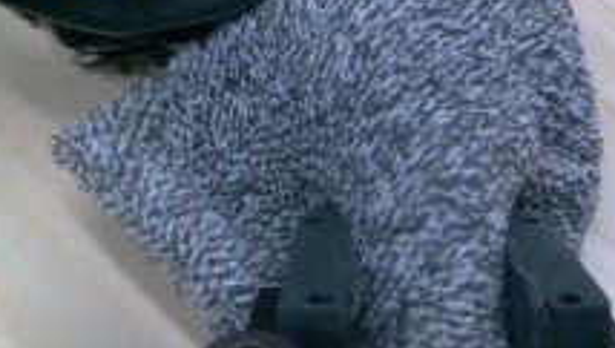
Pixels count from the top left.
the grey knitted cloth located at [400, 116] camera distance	8.6 centimetres
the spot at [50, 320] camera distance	12.9 centimetres
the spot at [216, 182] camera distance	9.4 centimetres
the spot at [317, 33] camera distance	9.4 centimetres
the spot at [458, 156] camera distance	8.1 centimetres
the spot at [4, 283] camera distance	13.4 centimetres
